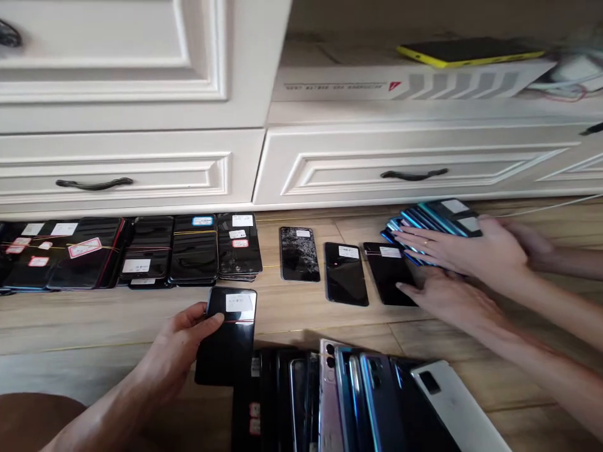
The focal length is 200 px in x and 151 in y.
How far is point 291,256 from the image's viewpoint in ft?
1.442

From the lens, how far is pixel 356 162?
33.1cm

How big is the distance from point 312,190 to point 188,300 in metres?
0.359

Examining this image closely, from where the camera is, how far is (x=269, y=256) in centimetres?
42.6

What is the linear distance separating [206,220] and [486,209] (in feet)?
1.796

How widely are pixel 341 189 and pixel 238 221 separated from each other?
0.655ft

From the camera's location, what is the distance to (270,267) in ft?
1.354

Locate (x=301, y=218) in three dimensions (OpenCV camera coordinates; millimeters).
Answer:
(-3, -24, 522)

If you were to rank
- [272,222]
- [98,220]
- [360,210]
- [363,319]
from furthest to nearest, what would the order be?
[360,210]
[272,222]
[363,319]
[98,220]

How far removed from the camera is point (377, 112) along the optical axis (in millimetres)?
310

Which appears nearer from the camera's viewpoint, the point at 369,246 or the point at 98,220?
the point at 98,220

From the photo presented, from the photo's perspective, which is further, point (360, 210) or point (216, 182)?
point (360, 210)

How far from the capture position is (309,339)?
1.201 feet

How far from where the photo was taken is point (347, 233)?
53.3 centimetres

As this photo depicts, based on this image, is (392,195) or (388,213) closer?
(392,195)

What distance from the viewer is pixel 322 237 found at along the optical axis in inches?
19.73

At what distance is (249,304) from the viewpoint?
0.292m

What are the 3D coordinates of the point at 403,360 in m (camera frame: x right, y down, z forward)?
(0.156, 0.293, 0.398)

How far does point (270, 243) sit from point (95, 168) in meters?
0.363

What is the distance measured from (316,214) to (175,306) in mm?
422

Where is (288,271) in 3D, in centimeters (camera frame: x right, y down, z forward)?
(-2.7, 12.6, 42.2)

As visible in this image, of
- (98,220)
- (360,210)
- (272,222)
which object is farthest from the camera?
(360,210)

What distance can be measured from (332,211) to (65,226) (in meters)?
0.579
